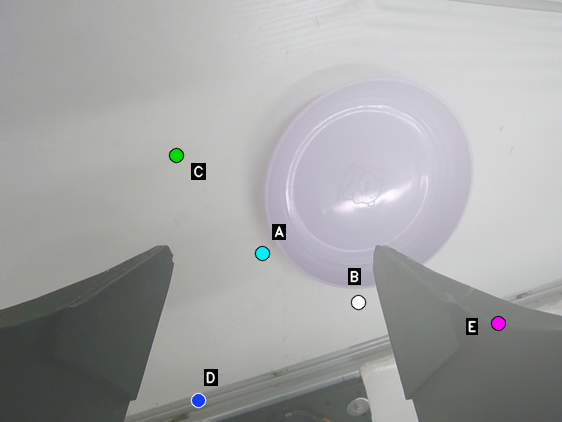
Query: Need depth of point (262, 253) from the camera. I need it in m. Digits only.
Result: 0.344
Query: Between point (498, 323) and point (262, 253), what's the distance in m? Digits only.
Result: 0.283
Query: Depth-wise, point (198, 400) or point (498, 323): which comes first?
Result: point (498, 323)
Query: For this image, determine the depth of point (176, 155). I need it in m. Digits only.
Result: 0.299
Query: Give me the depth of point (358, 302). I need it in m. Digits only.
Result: 0.381
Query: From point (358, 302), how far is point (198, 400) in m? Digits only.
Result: 0.218
